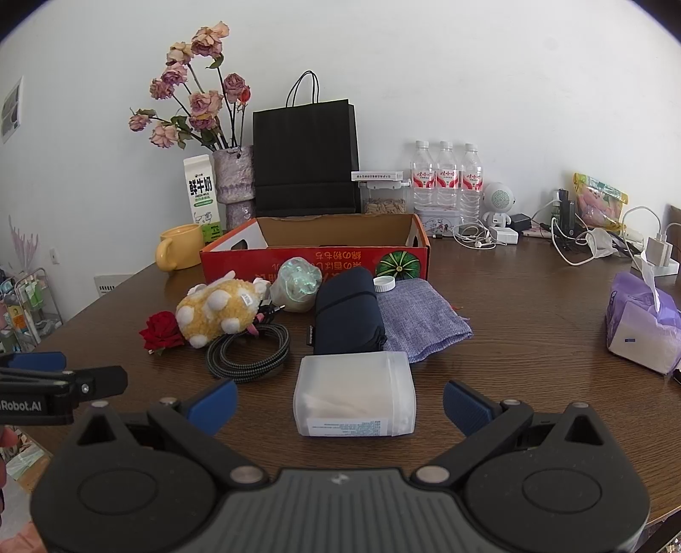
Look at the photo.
Prompt: Using depth, how far is pixel (461, 291) from pixel (369, 277)? (in cm)
Response: 16.3 cm

Prompt: How far off is pixel (277, 195) from whoever took this picture? (in cm)
Response: 75.0 cm

Prompt: Work out how much farther pixel (479, 264) lies from the camera than pixel (524, 435) does. (in cm)
Response: 45.7 cm

Prompt: How far away from the viewer does pixel (161, 411) sit? (in cm)
Response: 7.6 cm

